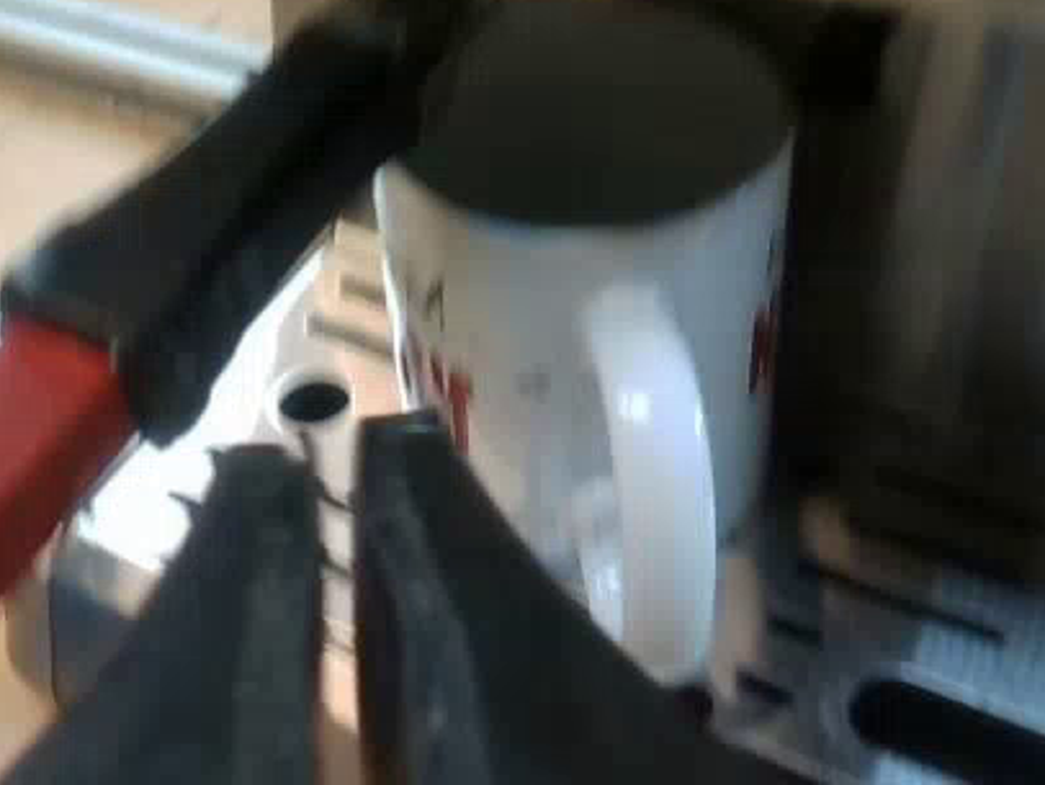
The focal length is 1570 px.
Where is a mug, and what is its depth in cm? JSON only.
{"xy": [582, 217], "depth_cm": 28.2}
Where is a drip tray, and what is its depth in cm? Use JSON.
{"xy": [876, 655], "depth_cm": 31.6}
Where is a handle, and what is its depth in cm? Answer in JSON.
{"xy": [647, 534], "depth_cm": 25.7}
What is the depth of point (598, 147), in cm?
29.6
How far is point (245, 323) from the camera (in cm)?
22.3
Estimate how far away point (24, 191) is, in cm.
57.5
